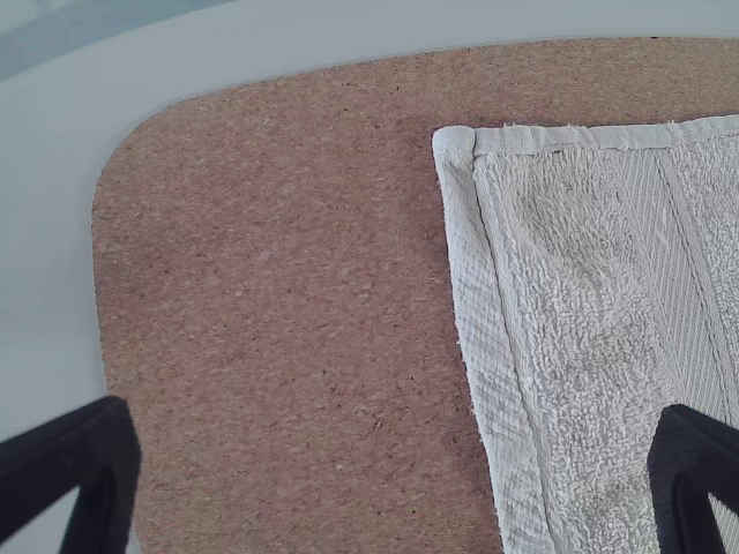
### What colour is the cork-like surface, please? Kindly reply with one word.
Brown

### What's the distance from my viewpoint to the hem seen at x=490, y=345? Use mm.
180

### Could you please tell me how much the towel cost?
Can't tell from the photo.

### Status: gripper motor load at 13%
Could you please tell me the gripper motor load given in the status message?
It's 13%.

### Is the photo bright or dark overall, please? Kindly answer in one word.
Bright

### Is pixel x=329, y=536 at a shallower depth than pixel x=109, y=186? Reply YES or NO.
YES.

